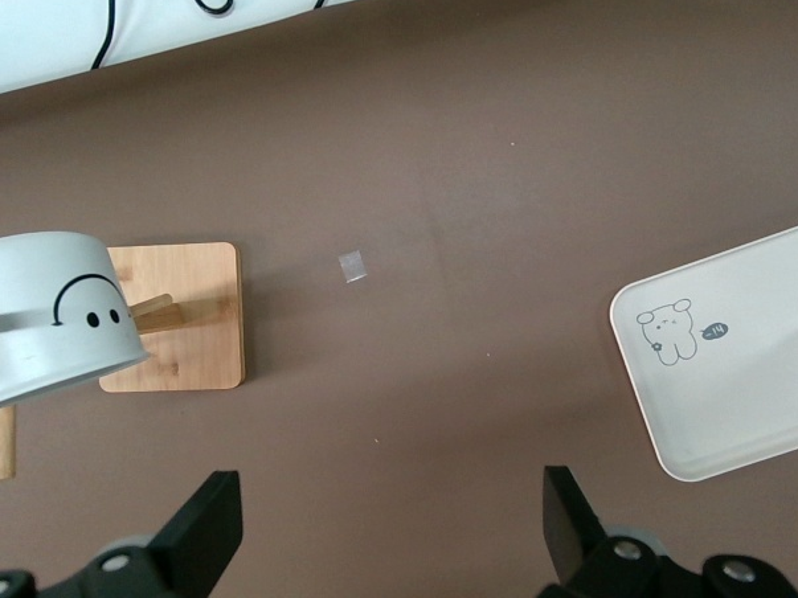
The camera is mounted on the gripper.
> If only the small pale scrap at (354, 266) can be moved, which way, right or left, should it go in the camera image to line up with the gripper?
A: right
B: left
A: right
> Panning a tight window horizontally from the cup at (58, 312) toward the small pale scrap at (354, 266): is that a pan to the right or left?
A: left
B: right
B: right
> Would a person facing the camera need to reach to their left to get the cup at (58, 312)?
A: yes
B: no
B: no
